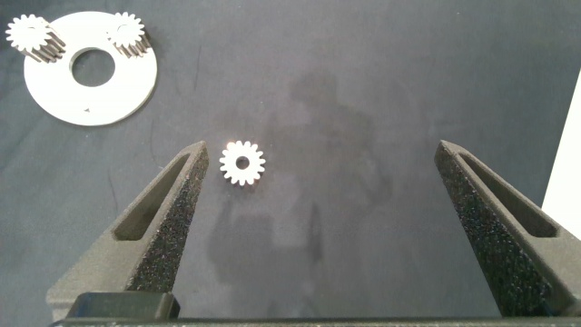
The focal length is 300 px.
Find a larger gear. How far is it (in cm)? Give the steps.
Position in the image: (34, 39)
Edge pixels: (27, 54), (45, 21)
Size in the image = √((45 - 27)² + (54 - 21)²) = 38 px
Physical size ≈ 4.1 cm
Depth = focal length · physical size / size in the image = 300 · 4.1 / 38 = 32.4 cm
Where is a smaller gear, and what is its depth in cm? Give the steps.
Position in the image: (241, 153)
Edge pixels: (219, 161), (261, 165)
Size in the image = √((261 - 219)² + (165 - 161)²) = 42 px
Physical size ≈ 4.5 cm
Depth = focal length · physical size / size in the image = 300 · 4.5 / 42 = 32.1 cm
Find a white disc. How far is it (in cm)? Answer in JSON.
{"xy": [89, 105], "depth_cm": 33.0}
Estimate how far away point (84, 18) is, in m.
0.341
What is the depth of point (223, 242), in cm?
33.6
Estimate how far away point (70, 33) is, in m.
0.337
